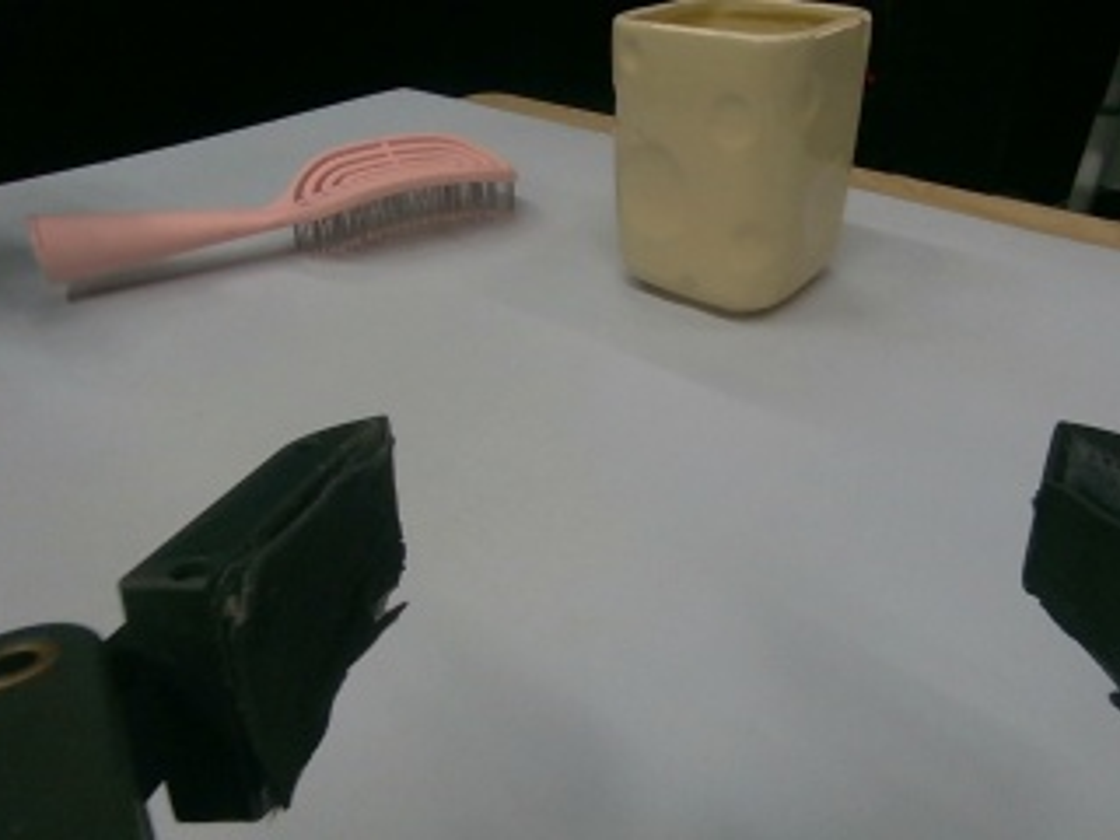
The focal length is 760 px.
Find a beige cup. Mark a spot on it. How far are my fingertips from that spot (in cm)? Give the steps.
Where the fingertips would meet: pixel (695, 463), depth ≈ 11.2 cm
Beige cup: pixel (736, 71), depth ≈ 26.3 cm
Forward = object depth - fingertip depth = 26.3 - 11.2 = 15.1 cm
Right of the fingertips ≈ 2.6 cm
Down from the fingertips ≈ -12.7 cm
Total distance = √(forward² + right² + down²) = √(15.1² + 2.6² + (-12.7)²) = 19.9 cm
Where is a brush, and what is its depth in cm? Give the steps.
Position in the image: (386, 183)
Opposite edges: (44, 268), (501, 161)
Apparent size = √((501 - 44)² + (268 - 161)²) = 469 px
Actual size ≈ 21.2 cm
Distance from the camera = focal length × actual size / apparent size = 760 × 21.2 / 469 = 34.4 cm
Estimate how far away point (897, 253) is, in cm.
37.3
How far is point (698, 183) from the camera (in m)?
0.292
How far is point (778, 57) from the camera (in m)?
0.258
